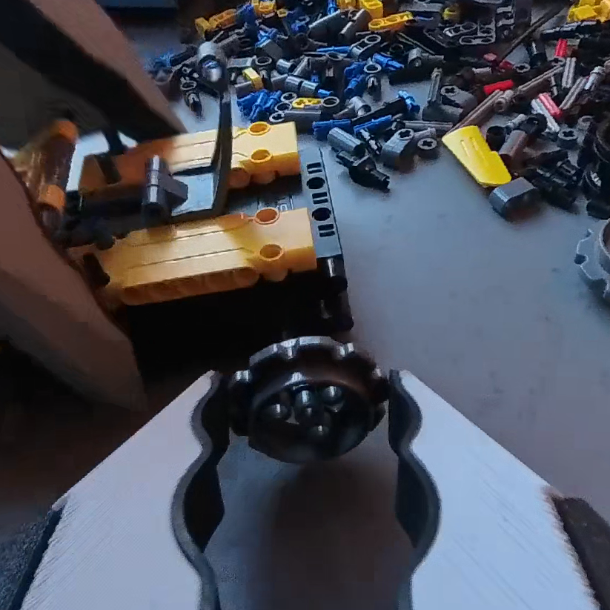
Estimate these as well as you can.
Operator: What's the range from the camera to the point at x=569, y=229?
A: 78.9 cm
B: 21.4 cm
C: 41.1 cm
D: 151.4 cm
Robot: B
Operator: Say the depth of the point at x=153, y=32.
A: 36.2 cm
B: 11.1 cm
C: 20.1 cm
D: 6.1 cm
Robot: A
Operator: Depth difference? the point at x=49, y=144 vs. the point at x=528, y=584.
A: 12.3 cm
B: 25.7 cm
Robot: A
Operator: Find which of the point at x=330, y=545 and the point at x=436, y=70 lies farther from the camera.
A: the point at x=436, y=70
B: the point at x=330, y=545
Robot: A
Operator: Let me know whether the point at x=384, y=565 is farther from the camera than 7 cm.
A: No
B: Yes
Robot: B
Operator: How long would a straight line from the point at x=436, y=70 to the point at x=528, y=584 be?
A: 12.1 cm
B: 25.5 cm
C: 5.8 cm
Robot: B
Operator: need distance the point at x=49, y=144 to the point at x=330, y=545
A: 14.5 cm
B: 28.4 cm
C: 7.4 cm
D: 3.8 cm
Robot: A
